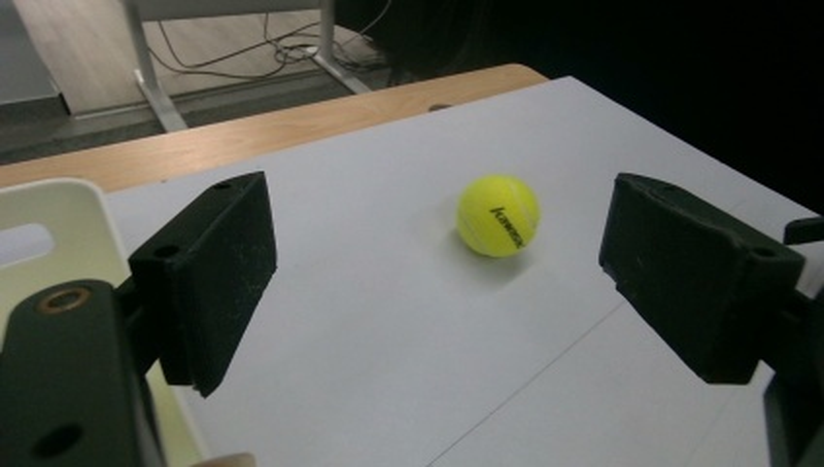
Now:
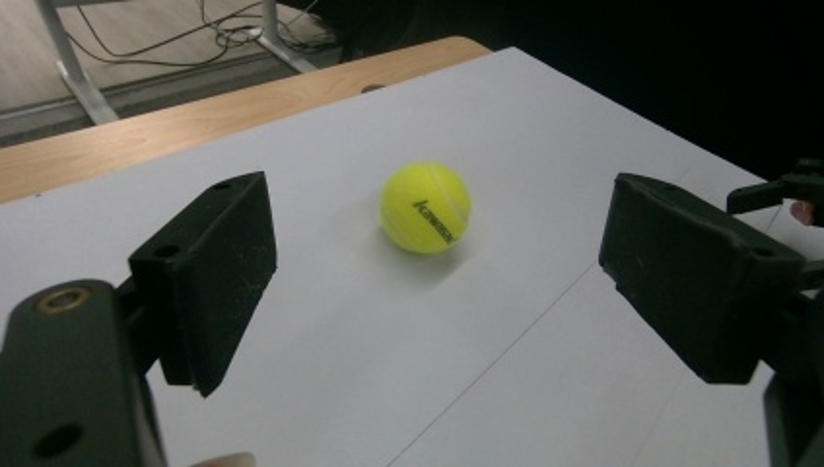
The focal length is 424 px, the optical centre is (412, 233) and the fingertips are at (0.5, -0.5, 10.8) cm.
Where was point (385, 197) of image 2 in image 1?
[464, 203]
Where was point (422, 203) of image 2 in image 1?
[499, 209]
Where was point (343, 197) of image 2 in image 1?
[417, 203]
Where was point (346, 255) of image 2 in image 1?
[423, 254]
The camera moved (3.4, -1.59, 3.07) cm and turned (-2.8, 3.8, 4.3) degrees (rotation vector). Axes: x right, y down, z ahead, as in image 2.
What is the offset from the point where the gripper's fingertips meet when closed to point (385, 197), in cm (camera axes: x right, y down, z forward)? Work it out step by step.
Match in image 1: (464, 203)
Lens distortion: small
Without the rotation = (464, 203) rotated by (2.8, -3.8, -4.3) degrees = (433, 180)
Shift in x = 433 - 385 = 48 px
Pixels from centre = 433 - 412 = 21 px
Depth = (focal length × move right - pixels from centre × move ahead) / shift = (424 × 3.4 - 21 × 3.07) / 48 = (1441.6 - 64.47) / 48 = 1377.13 / 48 = 28.7 cm
Right of the camera = (x - centre x) × depth / focal length = (385 - 412) × 28.7 / 424 = -1.8 cm
Down from the camera = (y - centre y) × depth / focal length = (197 - 233) × 28.7 / 424 = -2.4 cm
From the fingertips = (right, down, depth) - fingertips = (-1.8, -2.4, 28.7) - (0.5, -0.5, 10.8) = (-2.3, -1.9, 17.9) cm
Between the fingers? no
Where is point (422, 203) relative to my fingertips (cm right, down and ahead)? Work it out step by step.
Match in image 1: (499, 209)
Lens distortion: small
Without the rotation = (499, 209) rotated by (2.8, -3.8, -4.3) degrees = (468, 183)
Shift in x = 468 - 422 = 46 px
Pixels from centre = 468 - 412 = 56 px
Depth = (focal length × move right - pixels from centre × move ahead) / shift = (424 × 3.4 - 56 × 3.07) / 46 = (1441.6 - 171.92) / 46 = 1269.68 / 46 = 27.6 cm
Right of the camera = (x - centre x) × depth / focal length = (422 - 412) × 27.6 / 424 = 0.7 cm
Down from the camera = (y - centre y) × depth / focal length = (203 - 233) × 27.6 / 424 = -2.0 cm
From the fingertips = (right, down, depth) - fingertips = (0.7, -2.0, 27.6) - (0.5, -0.5, 10.8) = (0.2, -1.5, 16.8) cm
Between the fingers? no
